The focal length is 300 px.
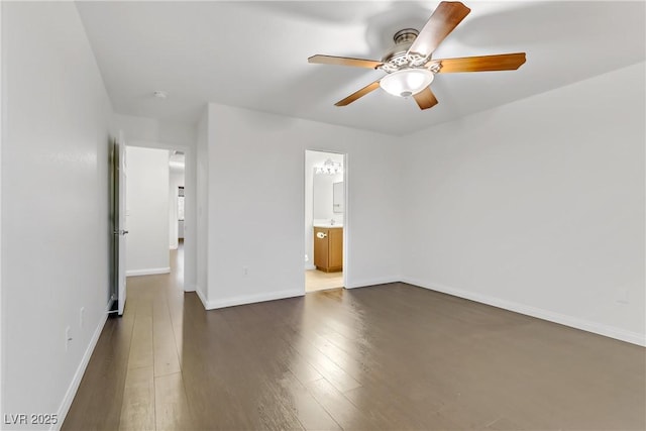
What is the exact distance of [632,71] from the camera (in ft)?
8.86

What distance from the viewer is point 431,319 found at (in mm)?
3291

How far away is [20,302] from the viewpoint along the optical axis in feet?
3.88

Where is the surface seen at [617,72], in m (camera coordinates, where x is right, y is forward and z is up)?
(2.70, 2.78, 1.31)

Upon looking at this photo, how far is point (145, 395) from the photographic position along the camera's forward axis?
1873 mm

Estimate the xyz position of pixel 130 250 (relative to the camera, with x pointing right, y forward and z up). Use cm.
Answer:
(-347, 547, -64)

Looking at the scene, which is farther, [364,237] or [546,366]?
[364,237]

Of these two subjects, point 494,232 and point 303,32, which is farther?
point 494,232

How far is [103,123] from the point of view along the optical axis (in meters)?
3.03

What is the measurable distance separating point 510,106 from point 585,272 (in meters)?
1.97

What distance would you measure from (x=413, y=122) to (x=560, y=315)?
2.90 metres

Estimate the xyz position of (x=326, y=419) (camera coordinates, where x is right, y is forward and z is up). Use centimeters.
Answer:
(2, 167, -112)

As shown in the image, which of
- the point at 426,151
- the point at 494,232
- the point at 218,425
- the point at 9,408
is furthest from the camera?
the point at 426,151

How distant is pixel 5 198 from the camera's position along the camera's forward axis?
3.52 feet

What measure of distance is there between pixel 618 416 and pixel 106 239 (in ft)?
14.3

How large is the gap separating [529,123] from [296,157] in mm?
2790

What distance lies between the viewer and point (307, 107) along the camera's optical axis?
3.71m

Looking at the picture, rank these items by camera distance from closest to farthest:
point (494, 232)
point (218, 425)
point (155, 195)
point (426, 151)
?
point (218, 425)
point (494, 232)
point (426, 151)
point (155, 195)

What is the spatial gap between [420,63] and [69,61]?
225 cm

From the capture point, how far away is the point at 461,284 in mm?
4141

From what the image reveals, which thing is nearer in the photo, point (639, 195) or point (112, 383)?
point (112, 383)

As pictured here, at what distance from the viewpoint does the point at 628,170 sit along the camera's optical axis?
2742 mm

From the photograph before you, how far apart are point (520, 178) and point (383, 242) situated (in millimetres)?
2126
